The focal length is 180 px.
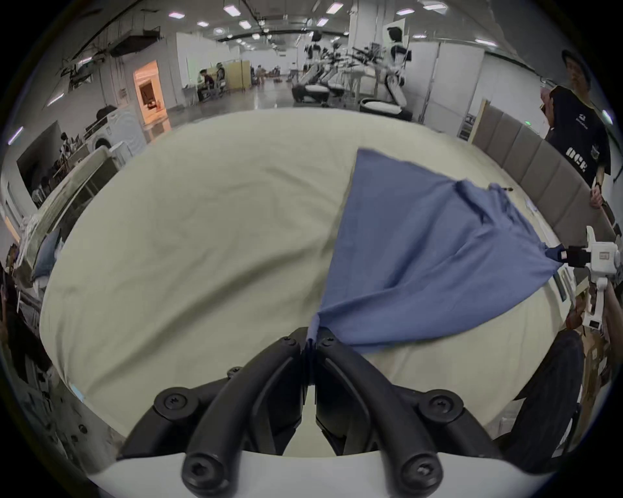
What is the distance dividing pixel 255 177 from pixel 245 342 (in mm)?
280

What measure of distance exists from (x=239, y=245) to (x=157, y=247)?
141mm

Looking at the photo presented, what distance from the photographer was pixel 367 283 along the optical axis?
0.18m

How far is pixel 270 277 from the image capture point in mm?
199

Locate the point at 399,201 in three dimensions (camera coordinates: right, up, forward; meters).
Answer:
(0.144, 0.080, 0.273)

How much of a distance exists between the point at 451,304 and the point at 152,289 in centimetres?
36.5

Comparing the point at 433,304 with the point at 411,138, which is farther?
the point at 411,138

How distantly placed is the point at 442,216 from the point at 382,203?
113 mm

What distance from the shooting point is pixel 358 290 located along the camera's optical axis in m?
0.18

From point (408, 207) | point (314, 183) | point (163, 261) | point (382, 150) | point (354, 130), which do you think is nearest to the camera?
point (163, 261)

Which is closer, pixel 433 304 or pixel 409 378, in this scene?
pixel 409 378

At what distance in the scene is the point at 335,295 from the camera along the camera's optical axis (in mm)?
174

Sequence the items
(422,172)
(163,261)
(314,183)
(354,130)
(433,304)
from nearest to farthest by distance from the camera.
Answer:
(433,304) < (163,261) < (314,183) < (422,172) < (354,130)

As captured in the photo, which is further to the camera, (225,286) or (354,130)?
(354,130)

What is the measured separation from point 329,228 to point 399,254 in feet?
0.32

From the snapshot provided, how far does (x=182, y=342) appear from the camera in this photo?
147 millimetres

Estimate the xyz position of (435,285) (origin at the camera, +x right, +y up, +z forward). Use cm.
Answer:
(14.3, -4.1, 18.0)

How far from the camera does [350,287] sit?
0.18m

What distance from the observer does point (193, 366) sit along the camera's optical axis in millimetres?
134

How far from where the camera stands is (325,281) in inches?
7.83

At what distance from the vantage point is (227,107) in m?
3.17

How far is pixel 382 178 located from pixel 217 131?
610 mm

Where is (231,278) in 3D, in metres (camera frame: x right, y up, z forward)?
(-0.091, -0.033, 0.194)
